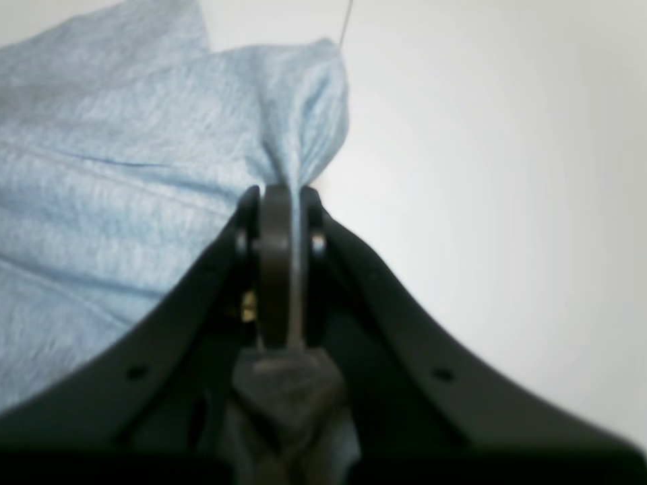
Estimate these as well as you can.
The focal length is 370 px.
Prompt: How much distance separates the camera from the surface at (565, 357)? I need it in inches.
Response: 7.5 inches

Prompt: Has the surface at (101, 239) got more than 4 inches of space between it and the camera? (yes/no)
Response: yes

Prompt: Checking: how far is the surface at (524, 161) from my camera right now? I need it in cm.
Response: 20.7 centimeters

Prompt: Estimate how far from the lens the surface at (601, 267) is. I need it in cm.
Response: 19.8 centimeters

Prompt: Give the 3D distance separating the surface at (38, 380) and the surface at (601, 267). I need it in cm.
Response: 26.2 centimeters

